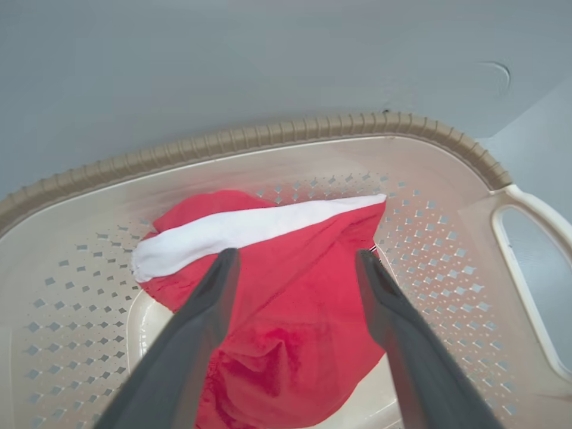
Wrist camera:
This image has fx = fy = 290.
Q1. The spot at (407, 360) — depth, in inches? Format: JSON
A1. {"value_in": 2.4}

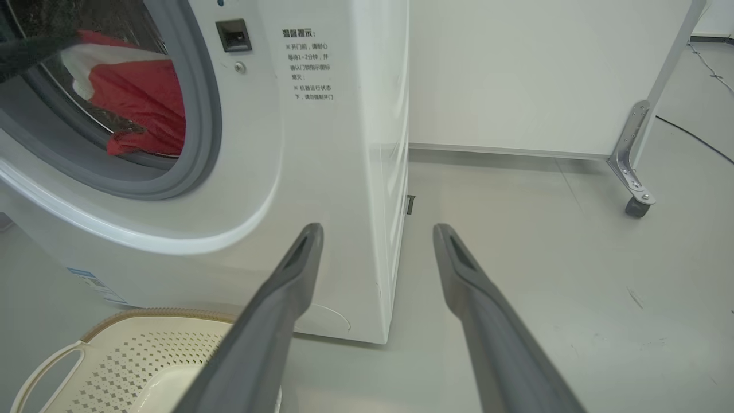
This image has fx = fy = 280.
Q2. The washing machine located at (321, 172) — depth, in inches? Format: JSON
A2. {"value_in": 9.3}

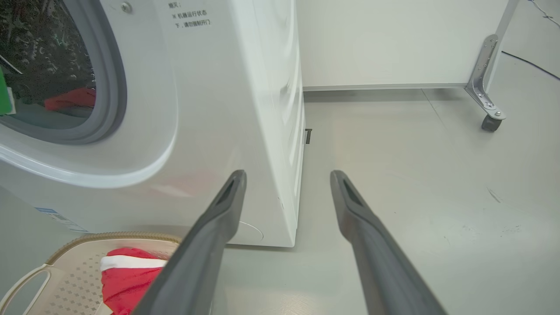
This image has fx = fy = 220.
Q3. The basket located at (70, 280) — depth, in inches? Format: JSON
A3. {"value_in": 13.9}

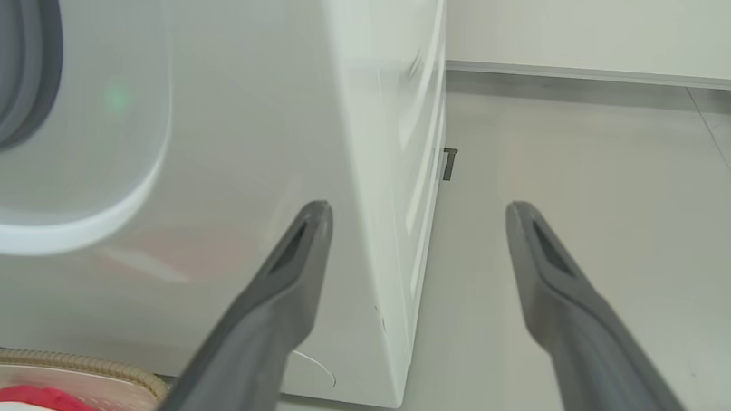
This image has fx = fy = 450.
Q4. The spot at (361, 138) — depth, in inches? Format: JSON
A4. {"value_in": 8.1}

